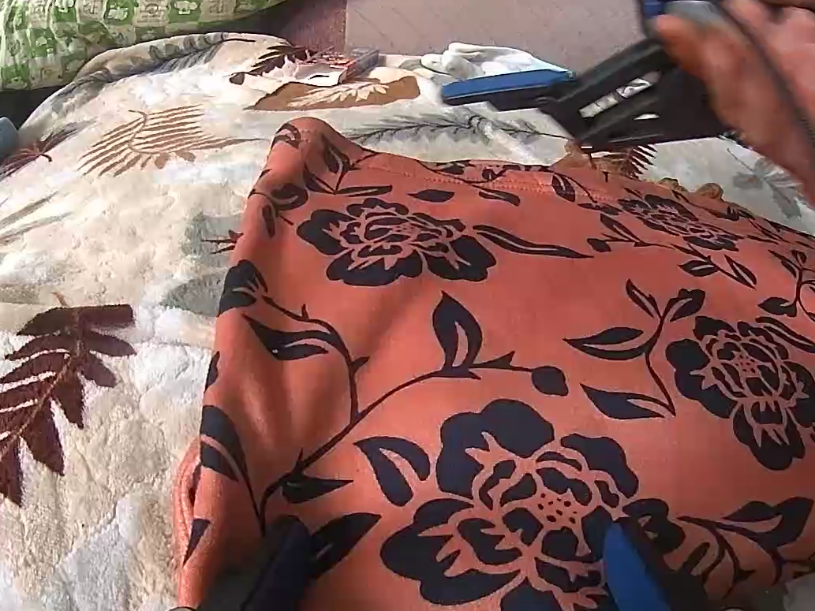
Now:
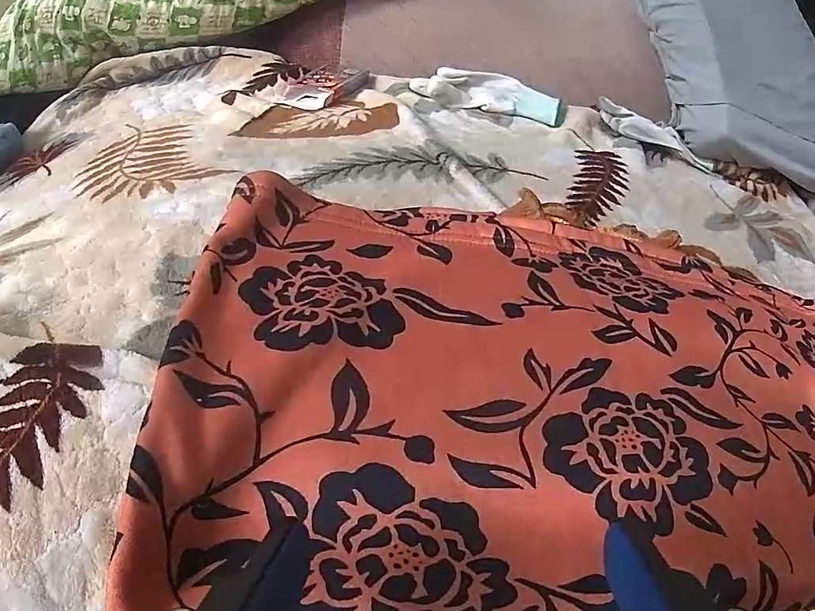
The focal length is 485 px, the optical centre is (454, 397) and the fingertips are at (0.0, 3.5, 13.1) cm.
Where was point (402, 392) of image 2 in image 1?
[514, 322]
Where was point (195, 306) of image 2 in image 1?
[251, 247]
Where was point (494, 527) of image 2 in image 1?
[642, 462]
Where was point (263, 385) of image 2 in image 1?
[350, 326]
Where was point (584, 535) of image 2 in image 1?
[733, 461]
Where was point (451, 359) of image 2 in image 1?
[554, 290]
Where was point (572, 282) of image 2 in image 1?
[641, 224]
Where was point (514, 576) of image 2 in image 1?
[675, 515]
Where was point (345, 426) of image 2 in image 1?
[459, 362]
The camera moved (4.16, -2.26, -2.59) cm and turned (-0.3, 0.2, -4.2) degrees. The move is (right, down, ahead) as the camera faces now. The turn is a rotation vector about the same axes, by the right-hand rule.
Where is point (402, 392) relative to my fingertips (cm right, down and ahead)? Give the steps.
In image 1: (514, 322)
Lens distortion: small
Corrected for the turn = (514, 322) rotated by (0.3, -0.2, 4.2) degrees = (518, 324)
Disparity in x = 518 - 402 = 116 px
Pixels from centre = 518 - 454 = 64 px
Depth = (focal length · move right - pixels from centre · move ahead) / disparity = (485 · 4.16 - 64 · (-2.59)) / 116 = (2017.6 - (-165.76)) / 116 = 2183.36 / 116 = 18.8 cm
Right of the camera = (x - centre x) · depth / focal length = (402 - 454) · 18.8 / 485 = -2.0 cm
Down from the camera = (y - centre y) · depth / focal length = (392 - 397) · 18.8 / 485 = -0.2 cm
Offset = (right, down, depth) - fingertips = (-2.0, -0.2, 18.8) - (0.0, 3.5, 13.1) = (-2.0, -3.7, 5.7) cm
Between the fingers? no
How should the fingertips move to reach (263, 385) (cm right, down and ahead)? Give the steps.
In image 1: (350, 326)
Lens distortion: too large to triangulate
Estimated depth ≈ 17.2 cm
Right of the camera ≈ -7.2 cm
Down from the camera ≈ -0.5 cm
Offset = (right, down, depth) - fingertips = (-7.2, -0.5, 17.2) - (0.0, 3.5, 13.1) = (-7.2, -4.0, 4.1) cm
Between the fingers? no
